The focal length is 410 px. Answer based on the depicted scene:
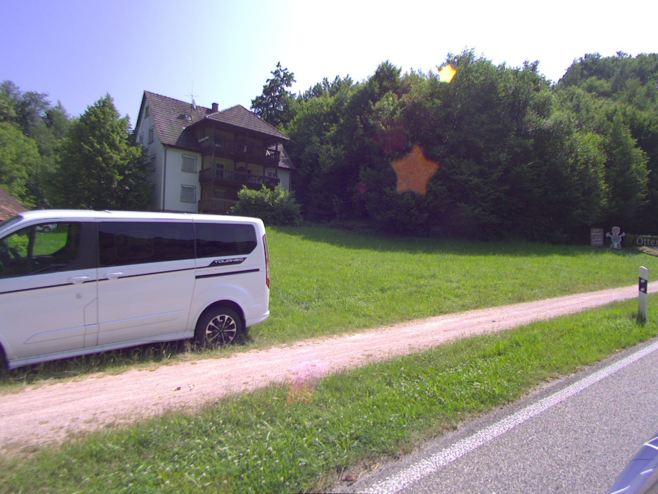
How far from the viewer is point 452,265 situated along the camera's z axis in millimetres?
17243

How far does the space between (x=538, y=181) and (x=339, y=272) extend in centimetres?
2382

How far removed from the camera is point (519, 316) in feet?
28.2

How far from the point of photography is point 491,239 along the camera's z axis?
105 feet

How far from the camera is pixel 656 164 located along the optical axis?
133ft

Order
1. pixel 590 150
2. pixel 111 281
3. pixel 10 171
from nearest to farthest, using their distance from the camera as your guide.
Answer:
pixel 111 281, pixel 590 150, pixel 10 171

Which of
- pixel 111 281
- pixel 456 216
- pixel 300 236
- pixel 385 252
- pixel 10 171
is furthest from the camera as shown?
pixel 10 171

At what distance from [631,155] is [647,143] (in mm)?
7925

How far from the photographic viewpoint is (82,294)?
16.5 ft

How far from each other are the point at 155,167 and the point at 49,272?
36.8 m

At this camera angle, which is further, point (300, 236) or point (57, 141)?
point (57, 141)

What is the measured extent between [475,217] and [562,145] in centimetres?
1159

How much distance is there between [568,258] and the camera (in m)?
24.9

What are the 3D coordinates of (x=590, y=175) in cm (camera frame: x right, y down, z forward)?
(2057, -538, 3204)

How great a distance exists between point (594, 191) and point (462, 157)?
11.3m

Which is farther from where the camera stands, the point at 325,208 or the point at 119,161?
the point at 325,208

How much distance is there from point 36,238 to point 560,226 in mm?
36028

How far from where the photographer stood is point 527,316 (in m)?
8.47

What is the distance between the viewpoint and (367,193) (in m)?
33.2

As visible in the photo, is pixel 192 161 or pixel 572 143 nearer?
pixel 572 143

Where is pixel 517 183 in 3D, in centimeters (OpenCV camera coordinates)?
(1449, -466, 3127)

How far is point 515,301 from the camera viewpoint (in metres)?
10.6

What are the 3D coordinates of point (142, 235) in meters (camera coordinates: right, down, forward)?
(-2.54, -0.15, 5.56)
